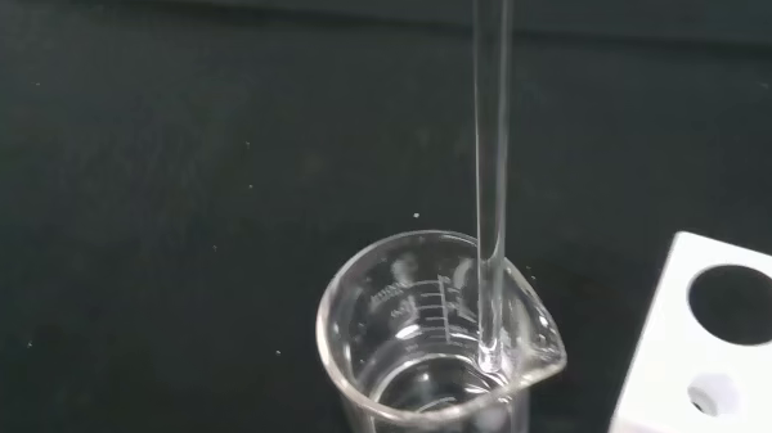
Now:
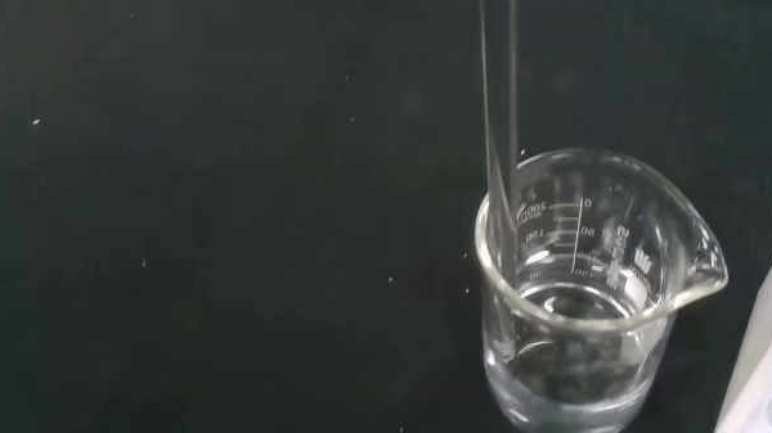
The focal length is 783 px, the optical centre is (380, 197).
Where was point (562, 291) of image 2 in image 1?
[436, 362]
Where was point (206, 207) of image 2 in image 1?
[101, 281]
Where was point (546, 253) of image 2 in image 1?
[415, 327]
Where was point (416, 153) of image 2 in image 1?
[312, 218]
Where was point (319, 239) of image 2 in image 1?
[212, 311]
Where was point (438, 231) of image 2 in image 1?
hidden
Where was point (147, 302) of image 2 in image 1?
[36, 383]
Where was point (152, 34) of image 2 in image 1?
[58, 101]
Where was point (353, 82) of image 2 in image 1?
[254, 147]
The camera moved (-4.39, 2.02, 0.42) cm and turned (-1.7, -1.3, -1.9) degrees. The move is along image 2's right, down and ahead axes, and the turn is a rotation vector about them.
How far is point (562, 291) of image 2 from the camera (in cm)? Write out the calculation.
Same point in image 1: (436, 362)
Lens distortion: small
Corrected for the turn = (436, 362) rotated by (1.7, 1.3, 1.9) degrees = (448, 340)
Parallax in x = 448 - 562 = -114 px
Pixels from centre = 448 - 380 = 68 px
Depth = (focal length * move right - pixels from centre * move ahead) / parallax = (783 * (-4.39) - 68 * 0.42) / (-114) = (-3437.37 - 28.56) / (-114) = -3465.93 / (-114) = 30.4 cm
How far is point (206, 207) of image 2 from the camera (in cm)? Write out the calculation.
Same point in image 1: (101, 281)
Lens distortion: small
Corrected for the turn = (101, 281) rotated by (1.7, 1.3, 1.9) degrees = (119, 248)
Parallax in x = 119 - 206 = -87 px
Pixels from centre = 119 - 380 = -261 px
Depth = (focal length * move right - pixels from centre * move ahead) / parallax = (783 * (-4.39) - (-261) * 0.42) / (-87) = (-3437.37 - (-109.62)) / (-87) = -3327.75 / (-87) = 38.2 cm
